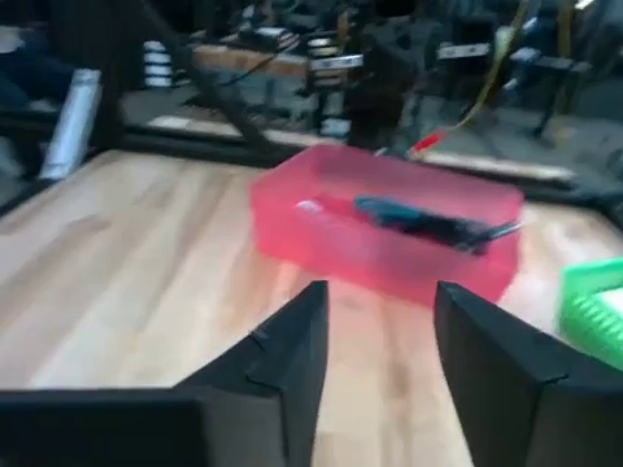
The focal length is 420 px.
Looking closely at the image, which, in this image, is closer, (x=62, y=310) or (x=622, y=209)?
(x=62, y=310)

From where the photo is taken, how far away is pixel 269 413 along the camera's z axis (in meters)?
0.053

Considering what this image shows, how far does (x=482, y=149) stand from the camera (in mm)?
3128

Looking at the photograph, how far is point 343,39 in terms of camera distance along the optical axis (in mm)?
397

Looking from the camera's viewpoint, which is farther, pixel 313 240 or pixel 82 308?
pixel 313 240

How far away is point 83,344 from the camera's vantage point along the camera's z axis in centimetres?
31.2

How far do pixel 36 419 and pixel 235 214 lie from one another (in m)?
0.466

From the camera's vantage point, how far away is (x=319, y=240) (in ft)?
1.276

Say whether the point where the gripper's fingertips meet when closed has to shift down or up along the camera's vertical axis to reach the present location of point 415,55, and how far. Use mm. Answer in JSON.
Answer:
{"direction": "up", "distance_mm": 174}

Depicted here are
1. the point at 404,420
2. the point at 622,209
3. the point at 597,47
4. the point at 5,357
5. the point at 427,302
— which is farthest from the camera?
the point at 597,47

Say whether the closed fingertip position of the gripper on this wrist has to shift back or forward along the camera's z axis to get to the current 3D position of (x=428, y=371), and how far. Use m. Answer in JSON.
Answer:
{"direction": "forward", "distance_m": 0.204}

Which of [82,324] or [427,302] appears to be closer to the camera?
[82,324]

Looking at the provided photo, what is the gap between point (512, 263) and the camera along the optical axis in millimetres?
332

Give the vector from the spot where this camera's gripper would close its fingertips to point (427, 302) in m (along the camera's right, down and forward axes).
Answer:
(0.084, 0.045, 0.263)

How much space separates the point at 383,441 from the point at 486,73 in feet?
1.116

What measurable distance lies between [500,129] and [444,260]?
3895 mm

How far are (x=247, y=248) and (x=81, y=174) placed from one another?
0.266 meters

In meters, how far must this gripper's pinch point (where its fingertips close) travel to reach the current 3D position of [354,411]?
0.198

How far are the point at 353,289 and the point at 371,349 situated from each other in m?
0.074

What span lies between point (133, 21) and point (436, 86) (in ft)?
1.307

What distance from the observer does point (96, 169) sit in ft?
1.877

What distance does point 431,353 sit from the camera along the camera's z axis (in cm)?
32.8

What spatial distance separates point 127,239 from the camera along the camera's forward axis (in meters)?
0.434

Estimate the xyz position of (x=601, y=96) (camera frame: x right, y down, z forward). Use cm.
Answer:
(263.7, -124.6, 357.3)

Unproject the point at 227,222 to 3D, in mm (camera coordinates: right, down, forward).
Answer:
(-91, -12, 479)

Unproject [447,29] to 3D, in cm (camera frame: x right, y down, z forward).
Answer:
(12.6, -19.0, 37.9)

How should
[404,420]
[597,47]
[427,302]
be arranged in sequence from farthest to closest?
[597,47], [427,302], [404,420]
